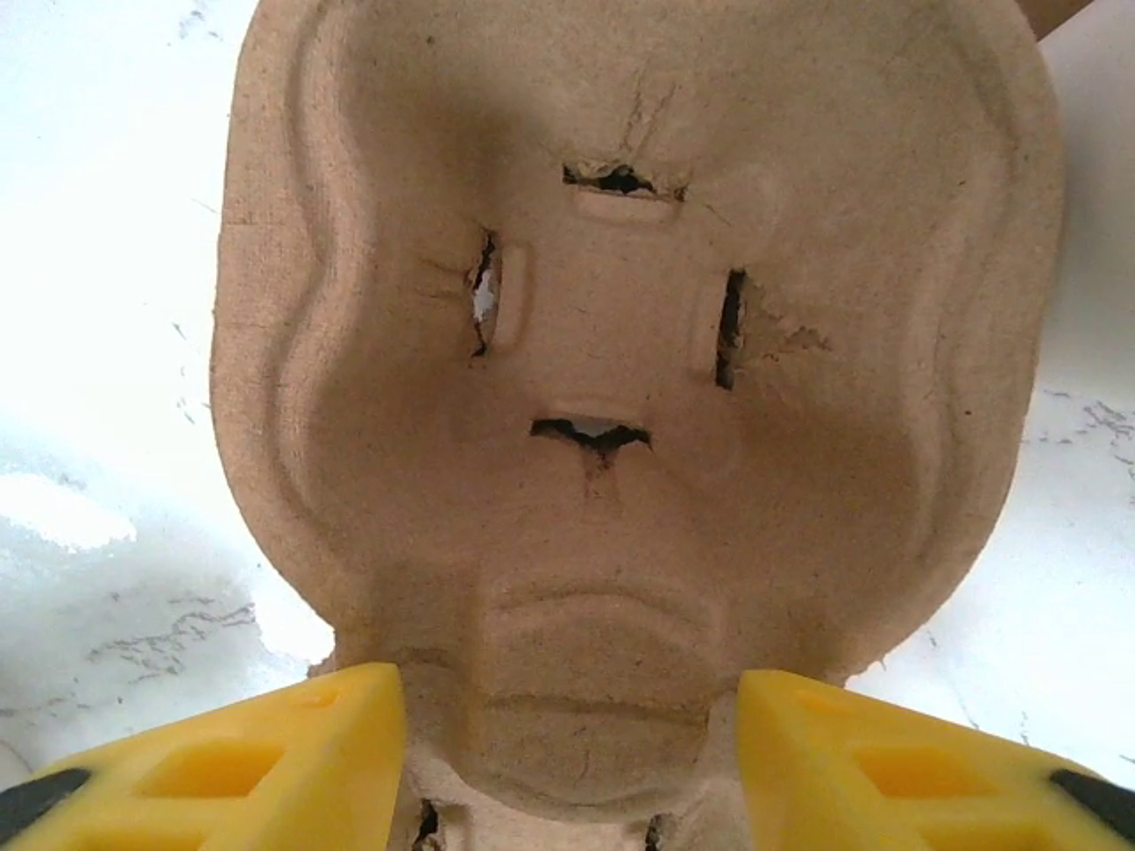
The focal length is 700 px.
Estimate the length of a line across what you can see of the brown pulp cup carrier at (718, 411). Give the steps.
Real size ≈ 10.4 cm
Edges: (215, 411), (1024, 411)
Apparent size = 1024 - 215 = 809 px
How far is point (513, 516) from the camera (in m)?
0.11
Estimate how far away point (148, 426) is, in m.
0.16
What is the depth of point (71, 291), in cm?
15.9
